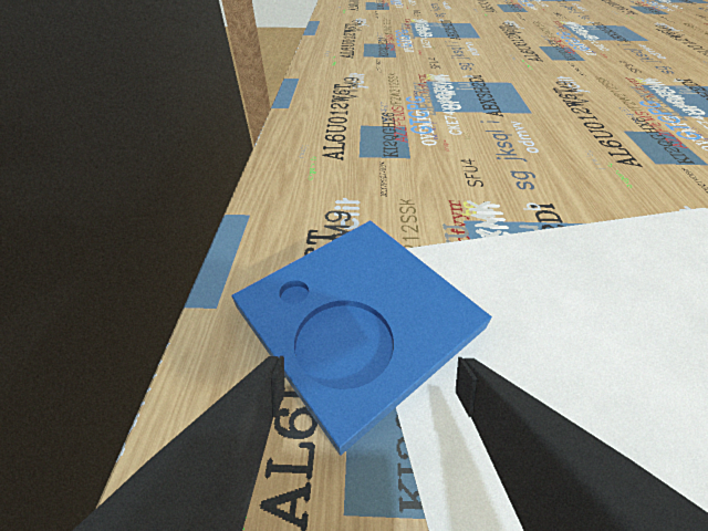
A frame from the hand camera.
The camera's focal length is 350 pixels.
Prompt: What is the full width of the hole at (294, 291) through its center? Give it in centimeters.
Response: 1.6 cm

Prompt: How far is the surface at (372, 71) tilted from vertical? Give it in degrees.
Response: 90 deg

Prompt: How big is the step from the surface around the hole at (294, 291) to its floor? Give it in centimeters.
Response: 0.5 cm

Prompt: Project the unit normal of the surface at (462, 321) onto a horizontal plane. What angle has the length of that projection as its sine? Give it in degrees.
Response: 0 deg

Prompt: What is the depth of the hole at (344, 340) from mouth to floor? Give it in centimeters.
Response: 0.5 cm

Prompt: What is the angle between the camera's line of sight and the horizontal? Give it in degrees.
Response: 48 deg

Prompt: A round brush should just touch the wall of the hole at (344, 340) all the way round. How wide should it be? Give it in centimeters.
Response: 4.8 cm

